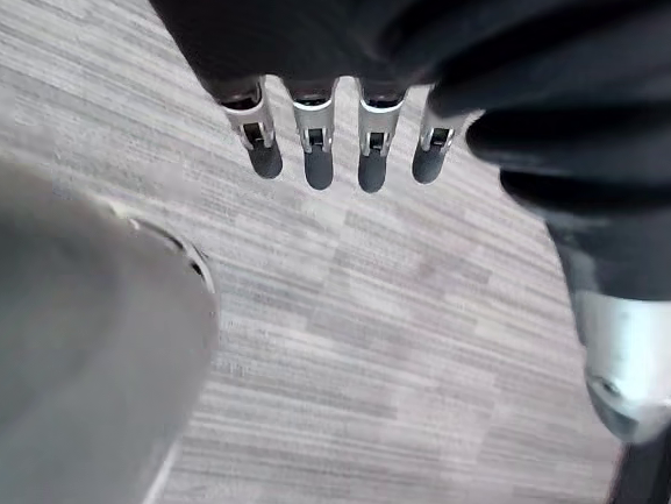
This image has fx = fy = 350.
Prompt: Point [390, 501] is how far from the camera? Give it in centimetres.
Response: Around 63.4 centimetres.

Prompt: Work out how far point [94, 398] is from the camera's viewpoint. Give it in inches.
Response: I'd say 4.9 inches.

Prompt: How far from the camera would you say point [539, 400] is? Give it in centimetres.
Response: Looks like 73.8 centimetres.

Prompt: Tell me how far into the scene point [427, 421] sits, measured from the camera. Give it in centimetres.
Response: It's 66.1 centimetres away.

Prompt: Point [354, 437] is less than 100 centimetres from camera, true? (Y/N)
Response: Y

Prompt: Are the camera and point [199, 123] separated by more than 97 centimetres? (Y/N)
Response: N

